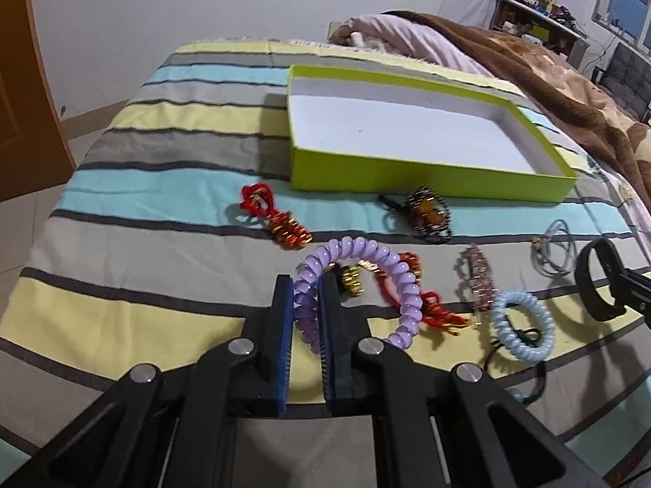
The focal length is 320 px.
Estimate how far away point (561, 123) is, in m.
0.538
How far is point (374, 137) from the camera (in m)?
0.274
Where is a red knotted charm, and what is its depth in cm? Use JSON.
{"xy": [274, 215], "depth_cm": 19.3}
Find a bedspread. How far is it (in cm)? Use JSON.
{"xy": [116, 311], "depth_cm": 14.1}
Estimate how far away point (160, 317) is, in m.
0.144
